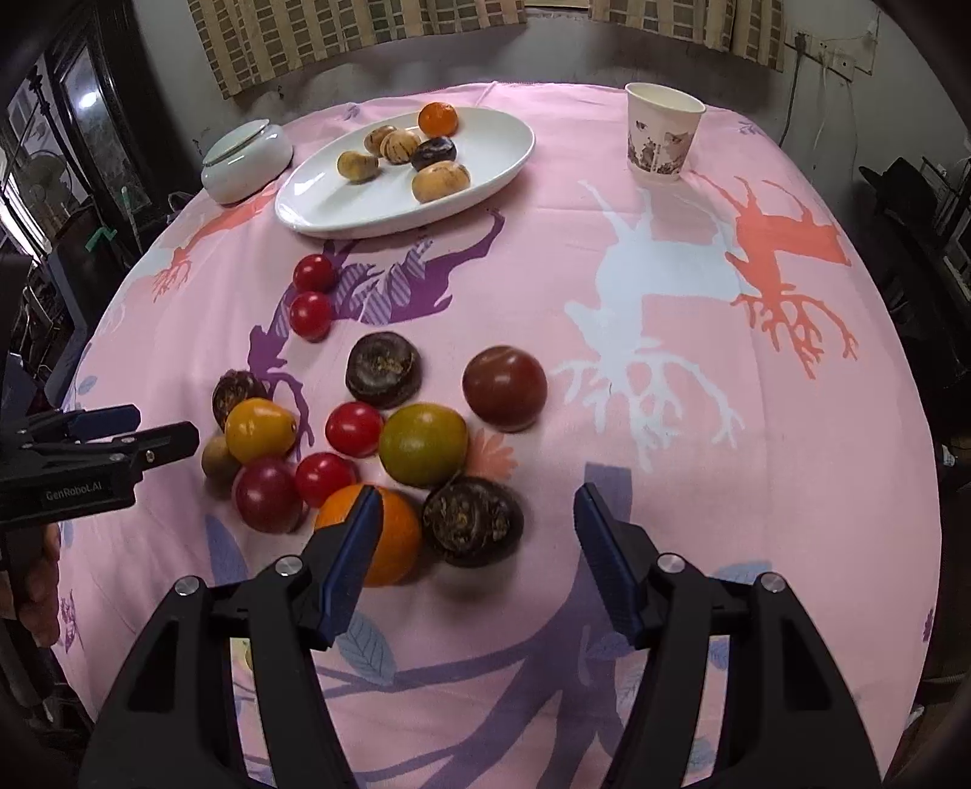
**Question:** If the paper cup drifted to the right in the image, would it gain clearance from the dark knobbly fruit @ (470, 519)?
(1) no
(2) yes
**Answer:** (2) yes

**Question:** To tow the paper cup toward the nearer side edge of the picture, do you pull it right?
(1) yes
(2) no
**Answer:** (1) yes

